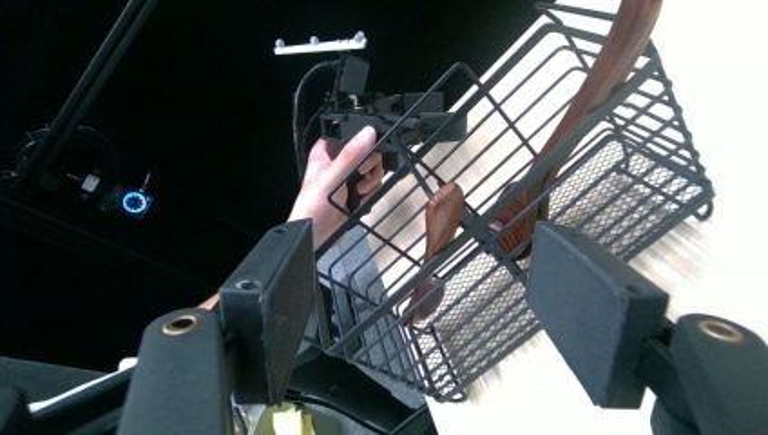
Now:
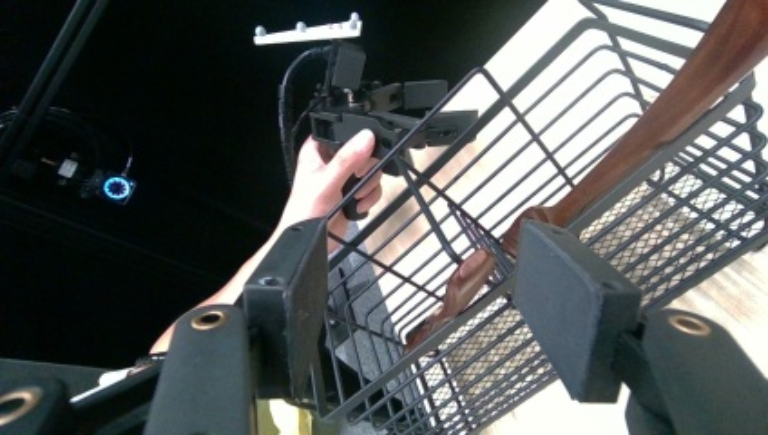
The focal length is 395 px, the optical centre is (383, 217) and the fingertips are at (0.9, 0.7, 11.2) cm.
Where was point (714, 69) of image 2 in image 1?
[618, 45]
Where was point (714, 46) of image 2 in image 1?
[617, 28]
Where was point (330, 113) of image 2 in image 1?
[338, 114]
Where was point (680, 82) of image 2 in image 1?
[600, 58]
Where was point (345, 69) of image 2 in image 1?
[351, 77]
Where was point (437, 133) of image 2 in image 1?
[431, 130]
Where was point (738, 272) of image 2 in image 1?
[687, 239]
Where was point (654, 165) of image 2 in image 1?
[588, 125]
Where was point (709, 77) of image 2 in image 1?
[615, 51]
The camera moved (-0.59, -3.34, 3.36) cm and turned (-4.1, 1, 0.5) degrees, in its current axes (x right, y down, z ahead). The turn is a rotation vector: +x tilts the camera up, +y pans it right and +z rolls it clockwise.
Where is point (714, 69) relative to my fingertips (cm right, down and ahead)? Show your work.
In image 1: (618, 45)
Lens distortion: small
Corrected for the turn = (618, 45) rotated by (4.1, -1, -0.5) degrees = (615, 10)
Parallax in x = 615 - 714 = -99 px
Pixels from centre = 615 - 383 = 232 px
Depth = (focal length × move right - pixels from centre × move ahead) / parallax = (395 × (-0.59) - 232 × 3.36) / (-99) = (-233.05 - 779.52) / (-99) = -1012.57 / (-99) = 10.2 cm
Right of the camera = (x - centre x) × depth / focal length = (714 - 383) × 10.2 / 395 = 8.5 cm
Down from the camera = (y - centre y) × depth / focal length = (69 - 217) × 10.2 / 395 = -3.8 cm
Offset = (right, down, depth) - fingertips = (8.5, -3.8, 10.2) - (0.9, 0.7, 11.2) = (7.6, -4.5, -1.0) cm
Between the fingers? no
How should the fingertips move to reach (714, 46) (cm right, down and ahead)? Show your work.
In image 1: (617, 28)
Lens distortion: small
Corrected for the turn = (617, 28) rotated by (4.1, -1, -0.5) degrees = (615, -8)
Parallax in x = 615 - 714 = -99 px
Pixels from centre = 615 - 383 = 232 px
Depth = (focal length × move right - pixels from centre × move ahead) / parallax = (395 × (-0.59) - 232 × 3.36) / (-99) = (-233.05 - 779.52) / (-99) = -1012.57 / (-99) = 10.2 cm
Right of the camera = (x - centre x) × depth / focal length = (714 - 383) × 10.2 / 395 = 8.5 cm
Down from the camera = (y - centre y) × depth / focal length = (46 - 217) × 10.2 / 395 = -4.4 cm
Offset = (right, down, depth) - fingertips = (8.5, -4.4, 10.2) - (0.9, 0.7, 11.2) = (7.6, -5.1, -1.0) cm
Between the fingers? no
